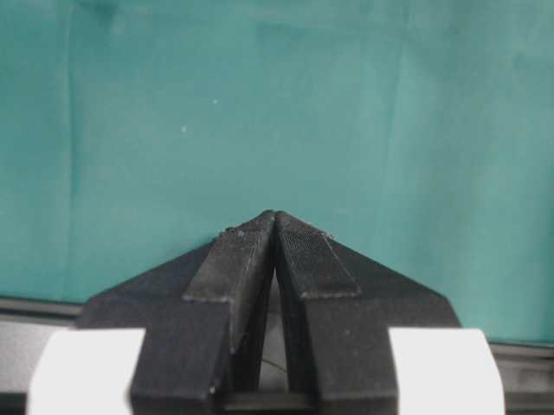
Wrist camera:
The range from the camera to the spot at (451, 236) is 378 mm.
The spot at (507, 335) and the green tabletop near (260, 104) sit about 241 mm from each other.
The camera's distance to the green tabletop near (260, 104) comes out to 353 mm.
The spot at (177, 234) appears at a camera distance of 367 mm.
